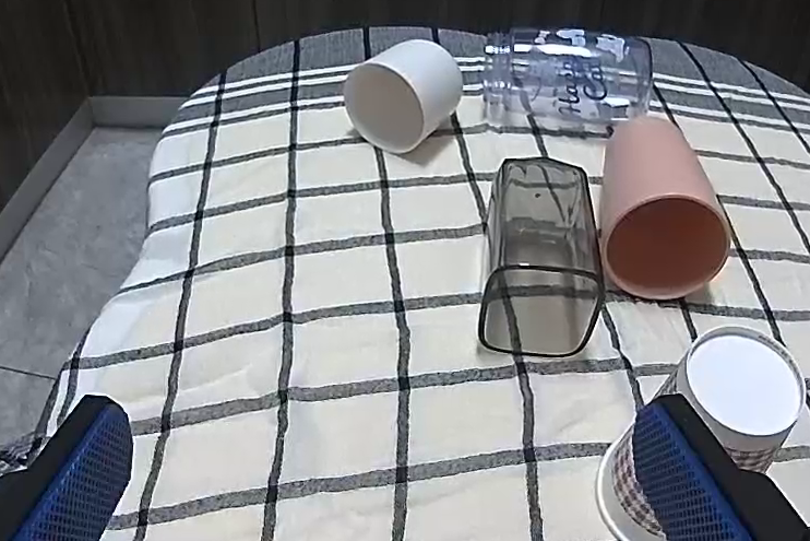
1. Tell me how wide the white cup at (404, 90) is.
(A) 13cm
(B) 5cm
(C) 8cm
(C) 8cm
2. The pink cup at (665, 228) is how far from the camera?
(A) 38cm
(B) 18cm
(A) 38cm
